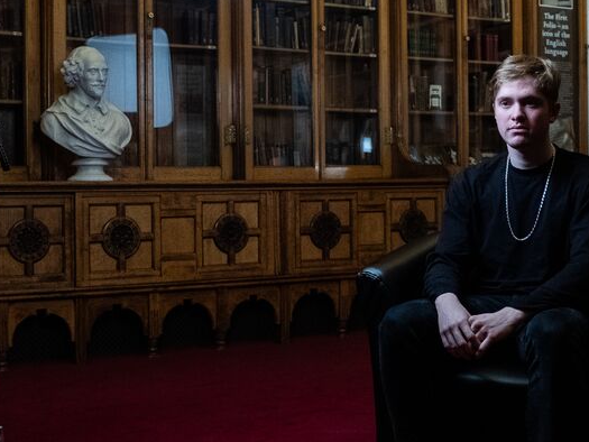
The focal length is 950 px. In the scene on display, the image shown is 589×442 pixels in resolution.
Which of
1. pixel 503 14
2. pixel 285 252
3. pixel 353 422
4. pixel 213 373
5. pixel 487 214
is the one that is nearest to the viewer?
pixel 487 214

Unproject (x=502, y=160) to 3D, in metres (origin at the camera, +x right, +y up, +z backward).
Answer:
(0.55, 0.16, -2.51)

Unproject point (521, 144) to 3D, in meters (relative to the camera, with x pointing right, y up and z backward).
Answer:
(0.56, 0.19, -2.35)

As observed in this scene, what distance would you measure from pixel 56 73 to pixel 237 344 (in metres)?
1.66

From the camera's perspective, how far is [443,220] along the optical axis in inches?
96.5

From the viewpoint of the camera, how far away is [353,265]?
17.1 ft

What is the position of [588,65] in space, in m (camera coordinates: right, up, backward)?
(1.99, 1.06, -6.42)

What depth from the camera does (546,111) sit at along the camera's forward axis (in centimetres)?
235

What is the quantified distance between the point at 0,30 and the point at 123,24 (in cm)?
64

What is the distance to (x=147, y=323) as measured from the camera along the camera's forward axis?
466 cm

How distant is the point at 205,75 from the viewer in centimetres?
515

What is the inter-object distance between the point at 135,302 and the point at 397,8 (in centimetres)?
239

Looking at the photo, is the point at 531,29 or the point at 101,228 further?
the point at 531,29

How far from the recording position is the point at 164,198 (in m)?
4.65

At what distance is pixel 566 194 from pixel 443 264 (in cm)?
34

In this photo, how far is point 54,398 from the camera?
12.1ft

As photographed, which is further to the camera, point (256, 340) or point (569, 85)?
point (569, 85)

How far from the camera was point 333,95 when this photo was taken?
5526 mm

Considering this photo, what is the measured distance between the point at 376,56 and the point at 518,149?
332 centimetres

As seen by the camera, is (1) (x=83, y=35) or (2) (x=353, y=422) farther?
(1) (x=83, y=35)

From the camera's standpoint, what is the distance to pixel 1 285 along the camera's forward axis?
169 inches

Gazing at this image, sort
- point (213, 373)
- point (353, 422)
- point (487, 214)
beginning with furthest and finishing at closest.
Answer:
point (213, 373), point (353, 422), point (487, 214)

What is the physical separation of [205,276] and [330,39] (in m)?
1.65
